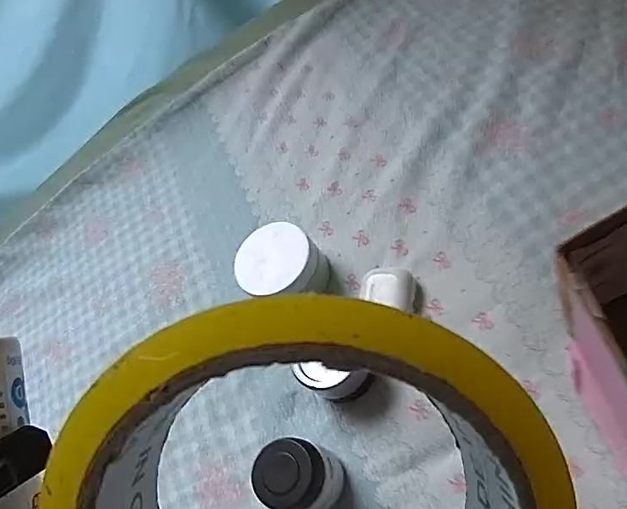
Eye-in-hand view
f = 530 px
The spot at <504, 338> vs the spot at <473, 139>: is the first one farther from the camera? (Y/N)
N

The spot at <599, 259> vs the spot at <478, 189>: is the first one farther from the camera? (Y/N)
N

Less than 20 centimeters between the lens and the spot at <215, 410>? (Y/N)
N

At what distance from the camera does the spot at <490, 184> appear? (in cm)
40.8 centimeters

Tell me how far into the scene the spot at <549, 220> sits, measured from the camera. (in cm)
37.0 centimeters

